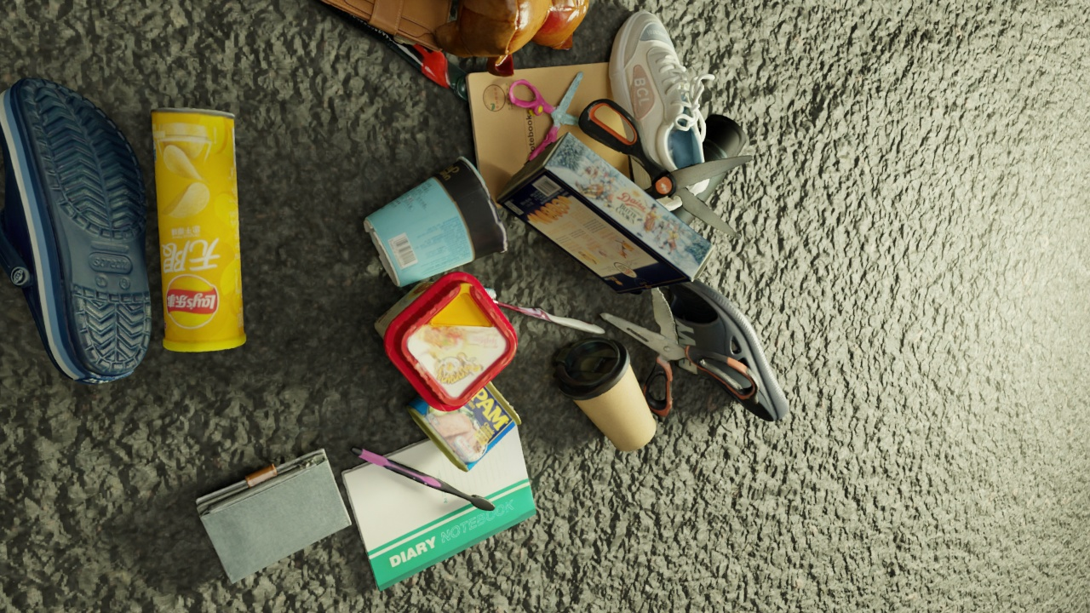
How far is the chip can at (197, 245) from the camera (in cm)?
71.0
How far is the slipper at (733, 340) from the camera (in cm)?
100.9
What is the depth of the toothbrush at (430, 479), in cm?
87.1
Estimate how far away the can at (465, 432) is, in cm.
86.1
